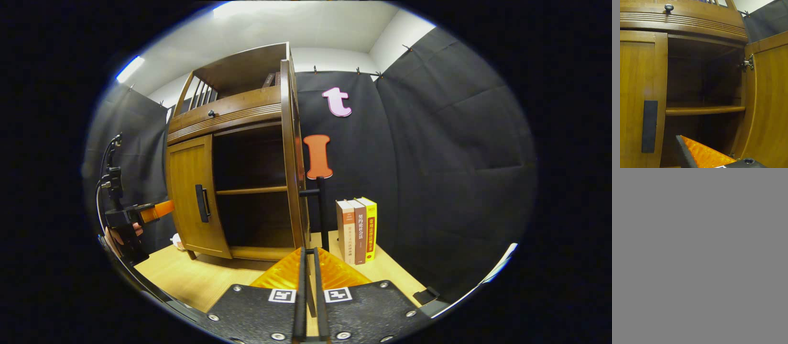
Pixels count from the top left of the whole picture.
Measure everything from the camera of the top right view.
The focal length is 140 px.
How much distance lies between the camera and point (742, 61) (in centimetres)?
46.1

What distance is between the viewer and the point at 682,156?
118 millimetres

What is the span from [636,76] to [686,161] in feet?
0.832

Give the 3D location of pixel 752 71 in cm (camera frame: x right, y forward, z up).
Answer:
(16.0, 41.6, 4.1)

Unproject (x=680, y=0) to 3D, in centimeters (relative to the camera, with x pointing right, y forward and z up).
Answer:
(-4.3, 35.3, 29.4)

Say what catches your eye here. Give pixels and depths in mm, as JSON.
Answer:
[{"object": "drawer knob", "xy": [668, 6], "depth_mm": 313}, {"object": "black vertical handle", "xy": [650, 126], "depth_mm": 273}, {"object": "shelf", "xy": [704, 109], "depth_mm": 366}, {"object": "wooden shoe cabinet", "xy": [652, 15], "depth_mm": 304}]

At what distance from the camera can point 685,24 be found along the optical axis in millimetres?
346

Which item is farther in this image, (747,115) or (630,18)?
(747,115)

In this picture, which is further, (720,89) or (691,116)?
(691,116)

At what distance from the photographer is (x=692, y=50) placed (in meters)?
0.501

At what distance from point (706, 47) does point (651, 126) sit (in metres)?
0.329

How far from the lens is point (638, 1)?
291 mm

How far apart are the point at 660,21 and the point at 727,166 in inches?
14.43

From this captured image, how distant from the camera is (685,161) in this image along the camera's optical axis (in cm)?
10.5

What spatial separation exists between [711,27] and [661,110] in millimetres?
304

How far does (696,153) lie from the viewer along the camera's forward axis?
116mm

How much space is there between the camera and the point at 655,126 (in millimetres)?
278

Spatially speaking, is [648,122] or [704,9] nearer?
[648,122]
